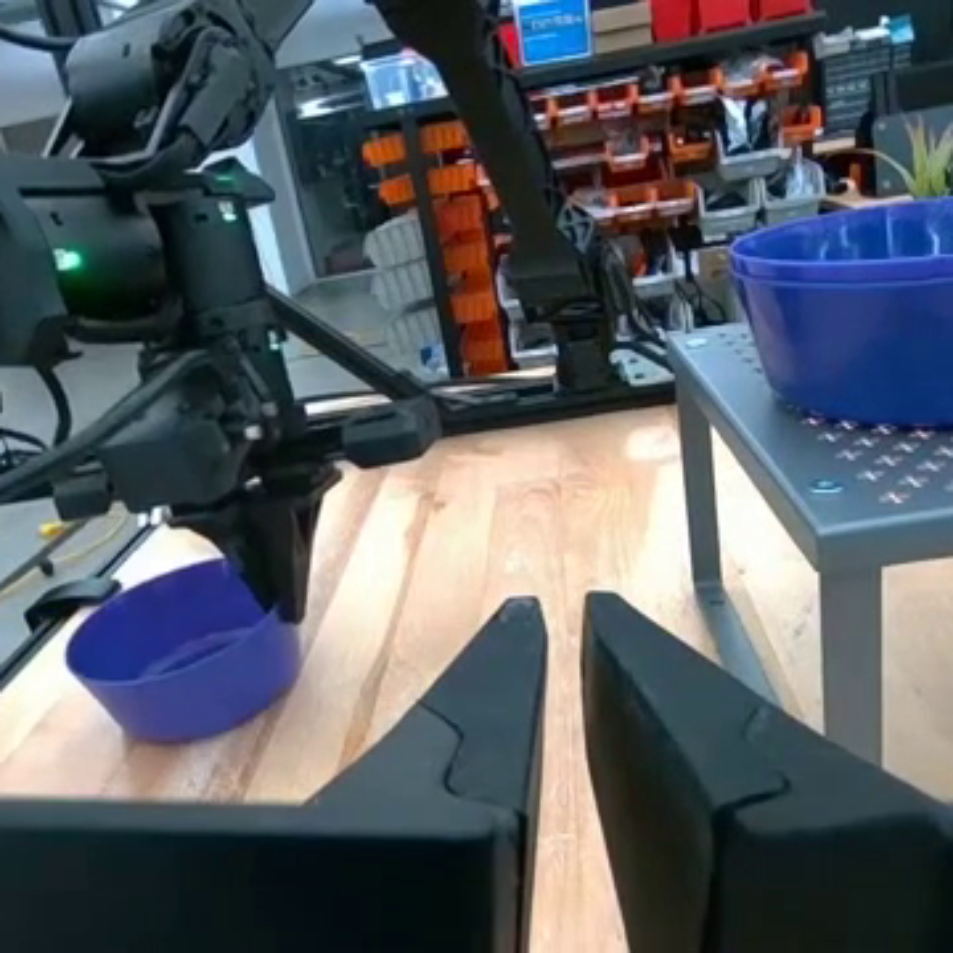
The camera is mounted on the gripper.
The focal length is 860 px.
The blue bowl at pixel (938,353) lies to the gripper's right.
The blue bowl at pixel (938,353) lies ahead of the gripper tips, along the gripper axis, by 0.133 meters.
